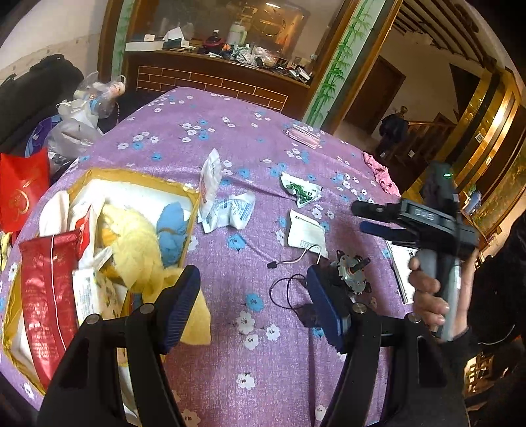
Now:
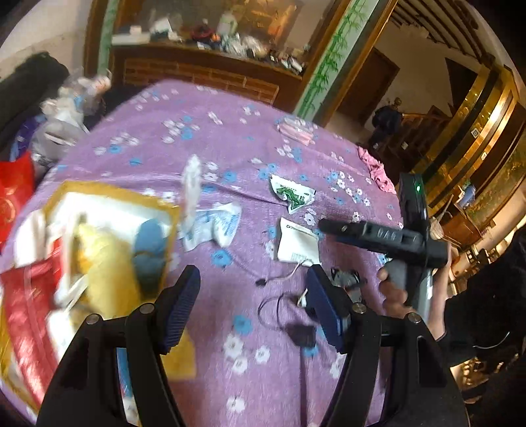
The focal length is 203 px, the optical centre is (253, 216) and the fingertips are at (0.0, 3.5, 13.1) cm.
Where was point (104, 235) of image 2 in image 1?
[129, 213]
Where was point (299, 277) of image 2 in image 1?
[307, 261]
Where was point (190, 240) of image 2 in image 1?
[208, 224]
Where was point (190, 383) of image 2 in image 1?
[204, 357]
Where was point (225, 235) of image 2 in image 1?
[240, 220]
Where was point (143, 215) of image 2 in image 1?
[166, 199]
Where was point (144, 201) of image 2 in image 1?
[168, 187]
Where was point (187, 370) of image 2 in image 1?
[202, 342]
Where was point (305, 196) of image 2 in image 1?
[312, 192]
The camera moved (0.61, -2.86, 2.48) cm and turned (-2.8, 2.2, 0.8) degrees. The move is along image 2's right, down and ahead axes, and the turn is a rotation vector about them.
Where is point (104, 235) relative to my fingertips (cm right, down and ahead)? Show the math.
Same point in image 1: (129, 213)
Lens distortion: too large to triangulate
Depth ≈ 14.8 cm
Right of the camera ≈ -13.6 cm
Down from the camera ≈ 1.7 cm
From the fingertips = (right, down, depth) − fingertips = (-13.6, 1.7, 14.8) − (0.0, 3.5, 13.1) = (-13.6, -1.8, 1.7) cm
Between the fingers? no
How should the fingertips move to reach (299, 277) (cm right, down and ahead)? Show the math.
Same point in image 1: (307, 261)
Lens distortion: small
Corrected for the turn = (307, 261) rotated by (2.8, -2.2, -0.8) degrees = (299, 250)
Shift in y = 250 − 277 = -27 px
Pixels from centre = 250 − 216 = 34 px
Depth = (focal length × move down − pixels from centre × move ahead) ÷ shift = (203 × (-2.86) − 34 × 2.48) ÷ (-27) = (-580.58 − 84.32) ÷ (-27) = -664.9 ÷ (-27) = 24.6 cm
Right of the camera ≈ 5.9 cm
Down from the camera ≈ 7.8 cm
From the fingertips = (right, down, depth) − fingertips = (5.9, 7.8, 24.6) − (0.0, 3.5, 13.1) = (5.9, 4.3, 11.5) cm
Between the fingers? no
